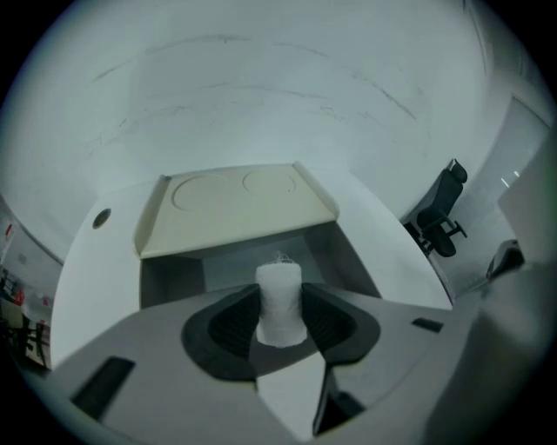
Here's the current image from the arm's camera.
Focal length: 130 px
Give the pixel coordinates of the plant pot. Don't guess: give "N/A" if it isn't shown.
N/A
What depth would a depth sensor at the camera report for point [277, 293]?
10.4 centimeters
